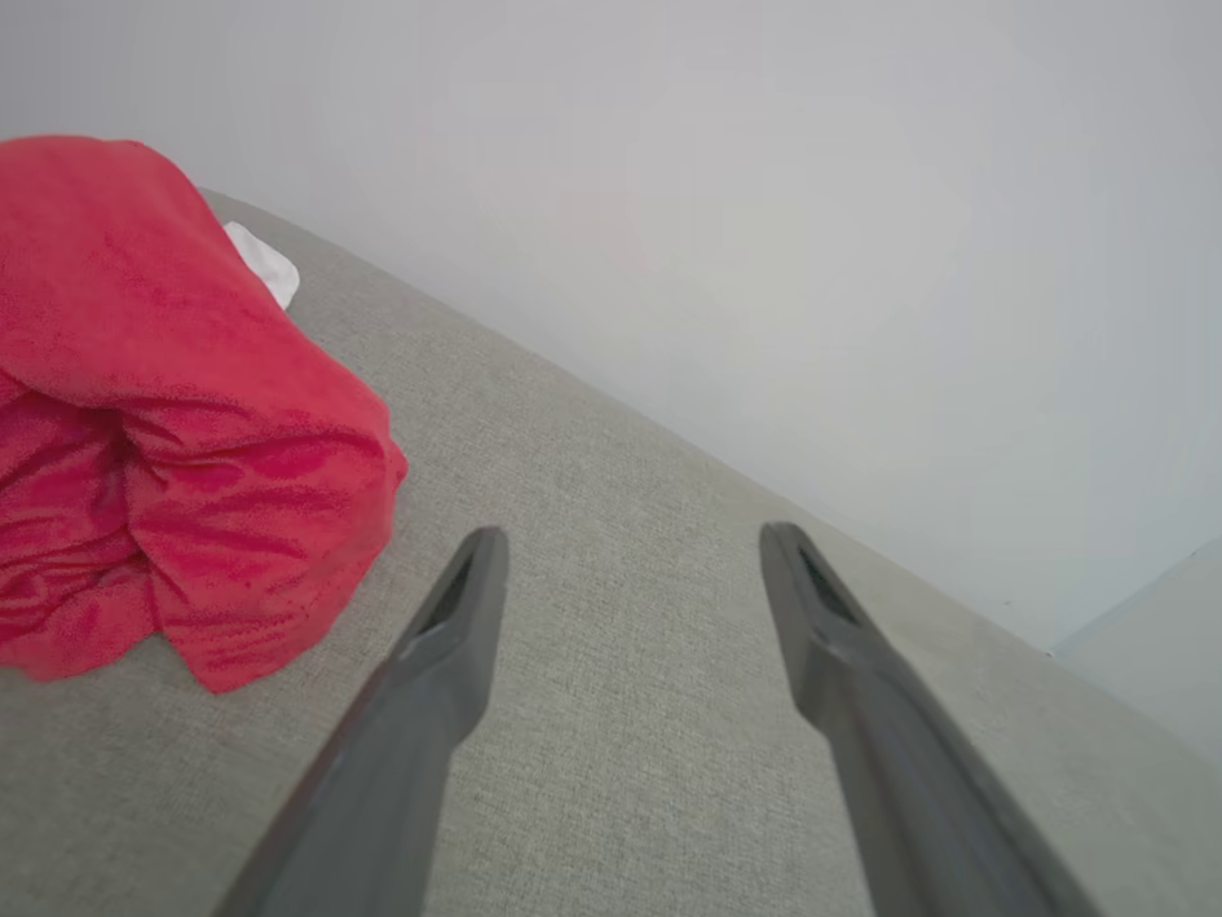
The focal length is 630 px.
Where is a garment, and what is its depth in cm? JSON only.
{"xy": [73, 401], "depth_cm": 13.8}
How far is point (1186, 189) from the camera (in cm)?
48.5
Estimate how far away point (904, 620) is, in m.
0.401
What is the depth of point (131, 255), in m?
0.146
